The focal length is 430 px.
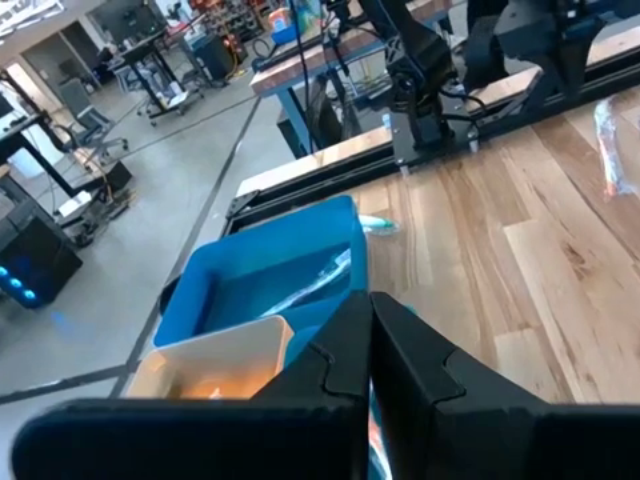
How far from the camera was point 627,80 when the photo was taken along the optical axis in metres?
0.574

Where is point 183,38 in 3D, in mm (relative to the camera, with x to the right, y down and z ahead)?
(-1729, -2557, 5486)

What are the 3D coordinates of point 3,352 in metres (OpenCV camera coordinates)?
(-2.093, 0.745, 2.863)

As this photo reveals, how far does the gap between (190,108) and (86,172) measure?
5.301 feet

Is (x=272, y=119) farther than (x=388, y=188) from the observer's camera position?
Yes

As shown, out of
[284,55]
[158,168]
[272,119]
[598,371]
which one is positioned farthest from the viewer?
[158,168]

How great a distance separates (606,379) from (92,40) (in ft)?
21.174

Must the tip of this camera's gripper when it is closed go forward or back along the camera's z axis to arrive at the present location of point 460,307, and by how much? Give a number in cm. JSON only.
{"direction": "forward", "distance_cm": 31.9}

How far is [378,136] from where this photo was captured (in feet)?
2.584

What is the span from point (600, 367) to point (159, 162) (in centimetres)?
476.5

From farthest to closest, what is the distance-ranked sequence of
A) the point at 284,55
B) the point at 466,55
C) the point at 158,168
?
1. the point at 158,168
2. the point at 284,55
3. the point at 466,55

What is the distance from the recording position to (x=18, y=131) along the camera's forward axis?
3.522 m

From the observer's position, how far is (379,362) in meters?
0.087

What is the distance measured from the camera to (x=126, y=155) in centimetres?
521.8

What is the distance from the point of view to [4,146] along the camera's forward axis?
11.338 ft

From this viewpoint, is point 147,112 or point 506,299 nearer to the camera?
point 506,299

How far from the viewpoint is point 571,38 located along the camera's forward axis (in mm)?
420

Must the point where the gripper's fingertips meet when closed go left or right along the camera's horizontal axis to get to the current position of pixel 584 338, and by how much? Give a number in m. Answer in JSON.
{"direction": "right", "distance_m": 0.206}

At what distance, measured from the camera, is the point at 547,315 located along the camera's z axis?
37.9 centimetres

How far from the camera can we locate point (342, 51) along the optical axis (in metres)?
1.522

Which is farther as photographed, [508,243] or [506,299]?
[508,243]

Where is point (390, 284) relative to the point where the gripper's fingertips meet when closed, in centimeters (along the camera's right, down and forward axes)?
(6.9, 3.2, 39.1)

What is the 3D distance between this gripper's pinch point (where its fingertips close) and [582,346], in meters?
0.316

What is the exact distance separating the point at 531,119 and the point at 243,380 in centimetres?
52.9

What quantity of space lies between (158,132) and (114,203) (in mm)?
1501

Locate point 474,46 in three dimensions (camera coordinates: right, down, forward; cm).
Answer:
(17.8, -22.4, 49.2)

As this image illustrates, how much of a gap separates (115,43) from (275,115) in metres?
2.553
